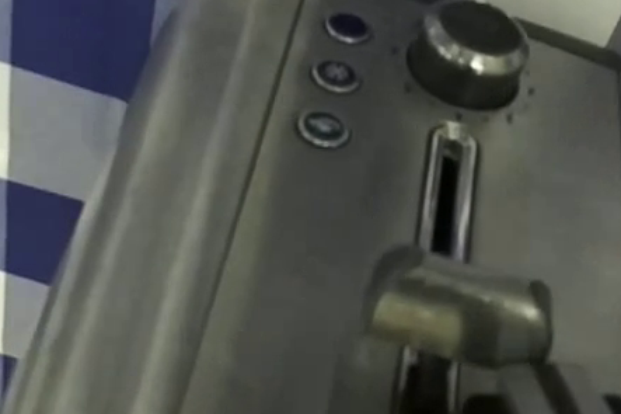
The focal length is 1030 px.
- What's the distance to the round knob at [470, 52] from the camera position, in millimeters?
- 220 millimeters
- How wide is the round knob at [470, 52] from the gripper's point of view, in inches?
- 0.9 inches
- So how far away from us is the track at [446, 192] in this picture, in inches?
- 8.2 inches
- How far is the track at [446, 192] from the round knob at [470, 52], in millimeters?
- 34 millimeters
